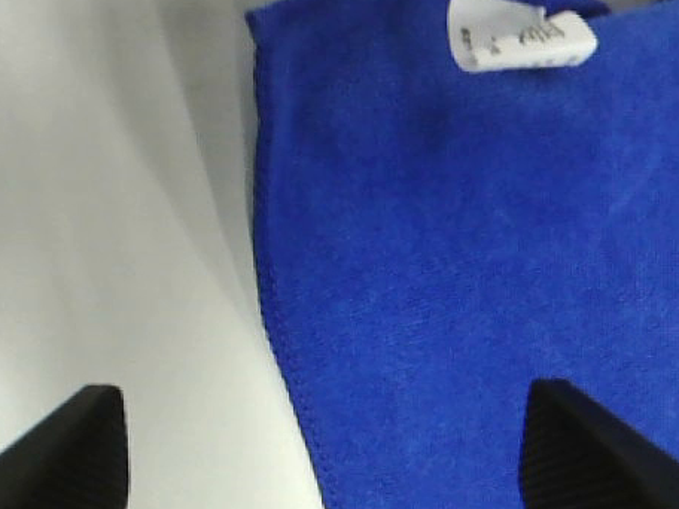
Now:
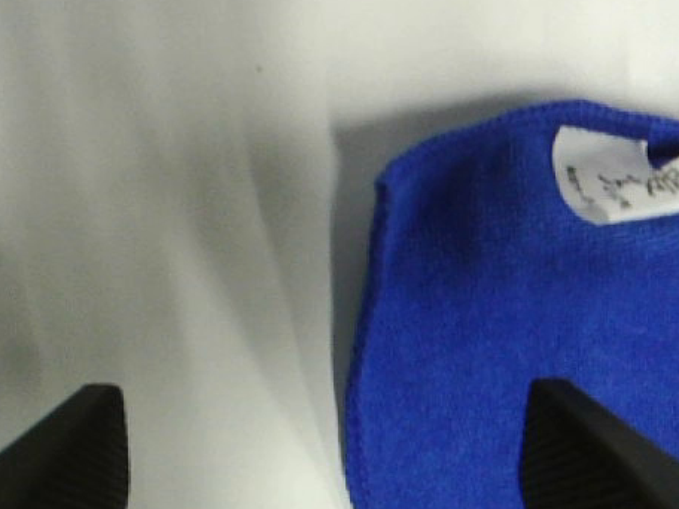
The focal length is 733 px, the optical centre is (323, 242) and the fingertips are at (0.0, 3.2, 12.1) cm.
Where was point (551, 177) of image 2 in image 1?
[444, 36]
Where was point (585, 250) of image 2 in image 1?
[473, 106]
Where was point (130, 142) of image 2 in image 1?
out of view
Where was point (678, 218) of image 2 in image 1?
[557, 72]
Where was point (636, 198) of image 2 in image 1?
[507, 46]
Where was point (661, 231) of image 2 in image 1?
[545, 88]
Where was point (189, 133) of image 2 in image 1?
out of view
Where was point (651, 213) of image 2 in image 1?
[521, 60]
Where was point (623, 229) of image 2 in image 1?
[506, 84]
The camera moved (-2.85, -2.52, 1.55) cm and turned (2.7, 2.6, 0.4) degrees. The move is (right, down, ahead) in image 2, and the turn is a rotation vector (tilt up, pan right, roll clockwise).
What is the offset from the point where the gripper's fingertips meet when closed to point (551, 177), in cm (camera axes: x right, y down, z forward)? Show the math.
Match in image 1: (444, 36)
Lens distortion: small
With the camera's turn undone = (444, 36) rotated by (-2.7, -2.6, -0.4) degrees = (408, 73)
Parallax in x = 408 − 551 = -143 px
Pixels from centre = 408 − 323 = 85 px
Depth = (focal length × move right − pixels from centre × move ahead) / parallax = (733 × (-2.85) − 85 × 1.55) / (-143) = (-2089.05 − 131.75) / (-143) = -2220.8 / (-143) = 15.5 cm
Right of the camera = (x − centre x) × depth / focal length = (551 − 323) × 15.5 / 733 = 4.8 cm
Down from the camera = (y − centre y) × depth / focal length = (177 − 242) × 15.5 / 733 = -1.4 cm
Offset = (right, down, depth) − fingertips = (4.8, -1.4, 15.5) − (0.0, 3.2, 12.1) = (4.8, -4.6, 3.4) cm
Would the fingertips close on that exact spot? no
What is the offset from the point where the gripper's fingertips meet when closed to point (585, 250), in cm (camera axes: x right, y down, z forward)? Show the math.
Match in image 1: (473, 106)
Lens distortion: small
With the camera's turn undone = (473, 106) rotated by (-2.7, -2.6, -0.4) degrees = (437, 141)
Parallax in x = 437 − 585 = -148 px
Pixels from centre = 437 − 323 = 114 px
Depth = (focal length × move right − pixels from centre × move ahead) / parallax = (733 × (-2.85) − 114 × 1.55) / (-148) = (-2089.05 − 176.7) / (-148) = -2265.75 / (-148) = 15.3 cm
Right of the camera = (x − centre x) × depth / focal length = (585 − 323) × 15.3 / 733 = 5.5 cm
Down from the camera = (y − centre y) × depth / focal length = (250 − 242) × 15.3 / 733 = 0.2 cm
Offset = (right, down, depth) − fingertips = (5.5, 0.2, 15.3) − (0.0, 3.2, 12.1) = (5.5, -3.0, 3.2) cm
Would the fingertips close on that exact spot? no
